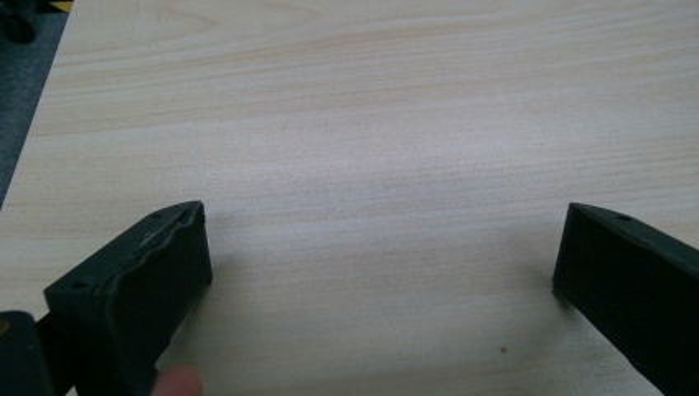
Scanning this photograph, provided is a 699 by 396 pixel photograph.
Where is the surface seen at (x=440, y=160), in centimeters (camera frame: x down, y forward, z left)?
(-1.2, 11.2, -2.9)

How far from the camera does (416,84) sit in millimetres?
126

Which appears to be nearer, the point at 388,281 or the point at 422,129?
the point at 388,281

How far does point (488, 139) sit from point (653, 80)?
0.224 feet

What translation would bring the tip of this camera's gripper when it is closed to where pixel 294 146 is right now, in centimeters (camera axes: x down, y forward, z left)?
(-2.4, 0.2, 2.7)

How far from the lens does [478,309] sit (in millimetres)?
93

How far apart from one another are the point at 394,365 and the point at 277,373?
0.03 m

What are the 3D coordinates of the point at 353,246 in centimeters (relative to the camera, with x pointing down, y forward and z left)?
(1.4, 10.1, -0.1)

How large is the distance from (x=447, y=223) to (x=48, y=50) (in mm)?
1289

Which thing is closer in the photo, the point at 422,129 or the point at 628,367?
the point at 628,367

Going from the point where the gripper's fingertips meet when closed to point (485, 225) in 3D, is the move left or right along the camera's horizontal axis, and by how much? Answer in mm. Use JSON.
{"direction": "right", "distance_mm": 30}

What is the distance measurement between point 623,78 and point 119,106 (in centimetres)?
17.9

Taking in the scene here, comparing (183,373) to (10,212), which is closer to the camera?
(183,373)

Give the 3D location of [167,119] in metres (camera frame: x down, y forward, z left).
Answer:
(-0.027, 0.121, 0.062)

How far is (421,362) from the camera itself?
0.288 ft

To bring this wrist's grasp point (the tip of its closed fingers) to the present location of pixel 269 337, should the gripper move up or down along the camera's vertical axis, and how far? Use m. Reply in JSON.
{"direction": "down", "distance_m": 0.028}

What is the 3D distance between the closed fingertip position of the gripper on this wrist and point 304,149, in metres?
0.03

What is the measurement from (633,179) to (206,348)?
0.13 meters

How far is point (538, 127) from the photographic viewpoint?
0.386 feet

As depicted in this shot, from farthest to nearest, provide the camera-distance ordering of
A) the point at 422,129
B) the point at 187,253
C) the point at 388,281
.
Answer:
the point at 422,129 → the point at 388,281 → the point at 187,253

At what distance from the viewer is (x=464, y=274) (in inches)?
3.83

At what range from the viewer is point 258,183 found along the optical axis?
110 mm

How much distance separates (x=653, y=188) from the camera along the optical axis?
108mm

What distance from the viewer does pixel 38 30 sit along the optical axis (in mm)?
1010

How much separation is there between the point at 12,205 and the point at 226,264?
0.232ft

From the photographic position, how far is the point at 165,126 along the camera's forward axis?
0.392 feet

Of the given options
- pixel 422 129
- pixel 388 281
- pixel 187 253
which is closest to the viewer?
pixel 187 253
